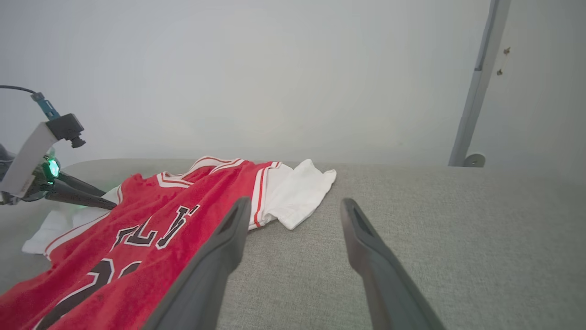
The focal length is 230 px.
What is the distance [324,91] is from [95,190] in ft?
1.40

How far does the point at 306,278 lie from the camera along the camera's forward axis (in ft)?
0.65

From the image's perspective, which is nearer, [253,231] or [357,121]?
[253,231]

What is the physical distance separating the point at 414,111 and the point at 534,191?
0.23 m

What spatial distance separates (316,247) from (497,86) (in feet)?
1.51

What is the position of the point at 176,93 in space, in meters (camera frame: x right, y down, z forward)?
(-0.269, -0.164, 0.524)

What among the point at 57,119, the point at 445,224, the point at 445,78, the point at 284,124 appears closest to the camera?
the point at 445,224

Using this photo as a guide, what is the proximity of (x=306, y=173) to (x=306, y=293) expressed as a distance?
0.497 feet

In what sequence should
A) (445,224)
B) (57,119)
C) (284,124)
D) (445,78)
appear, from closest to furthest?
(445,224)
(57,119)
(445,78)
(284,124)

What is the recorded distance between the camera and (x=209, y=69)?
1.556ft

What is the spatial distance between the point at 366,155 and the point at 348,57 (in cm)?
20.6

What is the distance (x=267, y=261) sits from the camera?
21.6 cm

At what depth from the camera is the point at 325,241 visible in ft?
0.74

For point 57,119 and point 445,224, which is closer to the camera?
point 445,224

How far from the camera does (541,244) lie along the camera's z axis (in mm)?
198

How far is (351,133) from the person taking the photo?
481 millimetres

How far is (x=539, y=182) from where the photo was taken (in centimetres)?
26.6

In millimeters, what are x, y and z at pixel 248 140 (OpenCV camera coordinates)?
(-104, -56, 550)

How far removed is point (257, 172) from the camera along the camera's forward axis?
335 millimetres

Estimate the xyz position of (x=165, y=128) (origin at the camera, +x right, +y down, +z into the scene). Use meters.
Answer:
(-0.331, -0.093, 0.590)

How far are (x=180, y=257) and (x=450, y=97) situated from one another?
1.588 feet

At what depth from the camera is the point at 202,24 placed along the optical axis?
1.395 ft

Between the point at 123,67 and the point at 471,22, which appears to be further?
the point at 123,67
